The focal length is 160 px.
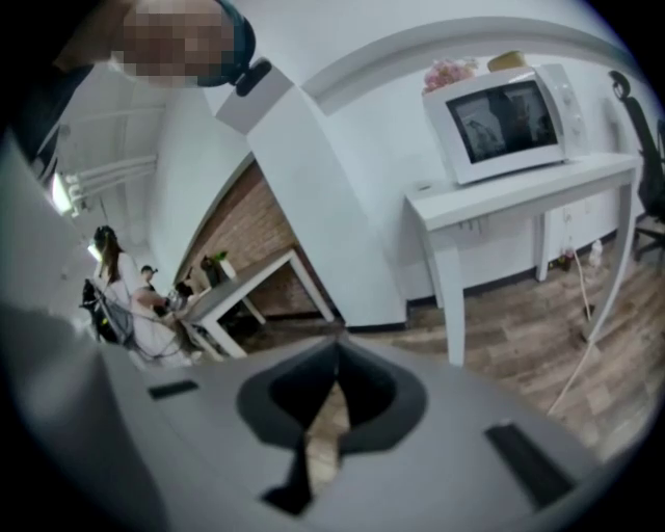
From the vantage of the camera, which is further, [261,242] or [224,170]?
[261,242]

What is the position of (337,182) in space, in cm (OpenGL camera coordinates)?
(-0.4, 34.3, -64.8)

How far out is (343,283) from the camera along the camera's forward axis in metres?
0.894

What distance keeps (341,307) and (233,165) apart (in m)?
1.213

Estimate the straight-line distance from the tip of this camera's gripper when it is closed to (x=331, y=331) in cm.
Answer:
121.3

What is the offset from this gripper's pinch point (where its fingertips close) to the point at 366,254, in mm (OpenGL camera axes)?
(147, 81, -655)

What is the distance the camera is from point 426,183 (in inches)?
26.47

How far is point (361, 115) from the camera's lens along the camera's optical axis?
61.7 cm

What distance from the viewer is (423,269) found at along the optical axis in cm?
87.6

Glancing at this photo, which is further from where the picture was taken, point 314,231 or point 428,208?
point 314,231

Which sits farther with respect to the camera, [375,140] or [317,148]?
[375,140]

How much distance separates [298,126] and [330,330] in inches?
53.69

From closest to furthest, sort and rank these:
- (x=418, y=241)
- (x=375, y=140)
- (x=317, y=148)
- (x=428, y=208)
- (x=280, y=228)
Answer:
(x=428, y=208) < (x=317, y=148) < (x=375, y=140) < (x=418, y=241) < (x=280, y=228)

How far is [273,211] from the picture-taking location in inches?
42.37

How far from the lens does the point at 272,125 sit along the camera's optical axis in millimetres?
601

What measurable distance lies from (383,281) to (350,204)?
42.5cm

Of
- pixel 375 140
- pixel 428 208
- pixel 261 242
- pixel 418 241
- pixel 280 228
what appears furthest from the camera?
pixel 261 242

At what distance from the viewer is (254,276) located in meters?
0.809

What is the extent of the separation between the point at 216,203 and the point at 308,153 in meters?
1.090

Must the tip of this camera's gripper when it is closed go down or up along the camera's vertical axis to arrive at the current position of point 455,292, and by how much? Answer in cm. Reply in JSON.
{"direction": "down", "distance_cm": 2.5}

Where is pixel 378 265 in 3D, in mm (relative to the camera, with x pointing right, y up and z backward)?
(205, -30, -768)

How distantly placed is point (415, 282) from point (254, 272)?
40.39 inches

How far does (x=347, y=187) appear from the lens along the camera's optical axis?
25.36 inches

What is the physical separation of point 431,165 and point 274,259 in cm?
107.1

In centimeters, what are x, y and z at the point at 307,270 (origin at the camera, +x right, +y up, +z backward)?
(-24.5, -8.8, -121.6)

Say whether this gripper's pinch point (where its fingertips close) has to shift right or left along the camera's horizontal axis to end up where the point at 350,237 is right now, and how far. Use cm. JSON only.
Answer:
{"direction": "right", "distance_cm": 6.9}

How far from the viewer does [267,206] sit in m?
1.073
